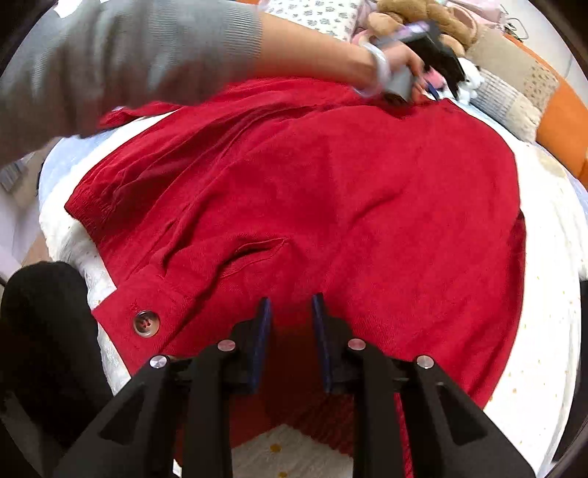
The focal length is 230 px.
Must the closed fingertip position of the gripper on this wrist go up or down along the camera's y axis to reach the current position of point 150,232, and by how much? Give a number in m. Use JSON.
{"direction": "up", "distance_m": 0.046}

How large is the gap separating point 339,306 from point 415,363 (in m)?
0.066

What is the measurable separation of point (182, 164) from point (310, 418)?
24.7 cm

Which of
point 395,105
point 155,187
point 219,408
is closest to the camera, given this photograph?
point 219,408

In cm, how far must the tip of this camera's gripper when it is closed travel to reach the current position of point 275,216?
6.9

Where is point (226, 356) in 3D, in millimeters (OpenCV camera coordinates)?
(-23, 40, 70)

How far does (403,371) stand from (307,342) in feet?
0.210

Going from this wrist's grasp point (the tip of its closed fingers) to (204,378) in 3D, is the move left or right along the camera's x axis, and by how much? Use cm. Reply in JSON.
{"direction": "left", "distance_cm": 2.9}

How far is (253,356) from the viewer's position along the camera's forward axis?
7.4 cm

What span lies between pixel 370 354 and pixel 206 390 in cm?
5.6

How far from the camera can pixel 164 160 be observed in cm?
21.2

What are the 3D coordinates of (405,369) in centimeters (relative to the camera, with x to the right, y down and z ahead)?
(4.2, 4.7, 6.7)

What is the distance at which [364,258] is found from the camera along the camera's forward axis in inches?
5.74

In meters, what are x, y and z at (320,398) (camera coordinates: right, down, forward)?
(0.016, 0.087, 0.104)

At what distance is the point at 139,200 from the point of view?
0.628ft

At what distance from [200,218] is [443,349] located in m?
0.194

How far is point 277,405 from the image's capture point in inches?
4.03

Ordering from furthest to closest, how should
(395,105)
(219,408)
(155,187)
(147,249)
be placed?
(395,105) > (155,187) > (147,249) > (219,408)

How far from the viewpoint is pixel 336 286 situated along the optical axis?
0.135 metres

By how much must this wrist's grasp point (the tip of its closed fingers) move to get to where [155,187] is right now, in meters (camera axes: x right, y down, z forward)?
(-0.141, -0.093, 0.066)

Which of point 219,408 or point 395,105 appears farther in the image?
point 395,105

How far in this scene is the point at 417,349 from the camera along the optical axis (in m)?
0.105

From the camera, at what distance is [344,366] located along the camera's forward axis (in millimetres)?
69

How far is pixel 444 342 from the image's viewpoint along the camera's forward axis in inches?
4.06

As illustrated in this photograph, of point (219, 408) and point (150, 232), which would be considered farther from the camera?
point (150, 232)

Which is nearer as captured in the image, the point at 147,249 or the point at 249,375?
the point at 249,375
